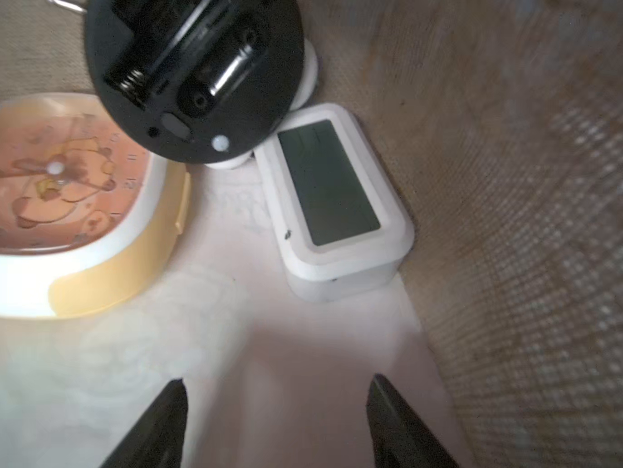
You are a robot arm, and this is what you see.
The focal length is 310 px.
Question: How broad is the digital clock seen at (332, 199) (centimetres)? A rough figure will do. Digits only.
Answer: 6

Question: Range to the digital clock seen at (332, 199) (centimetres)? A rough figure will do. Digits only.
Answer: 14

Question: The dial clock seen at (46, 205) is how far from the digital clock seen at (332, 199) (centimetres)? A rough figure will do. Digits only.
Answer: 13

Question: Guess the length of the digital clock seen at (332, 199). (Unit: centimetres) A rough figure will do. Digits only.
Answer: 9

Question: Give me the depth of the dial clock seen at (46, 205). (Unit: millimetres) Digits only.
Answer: 135

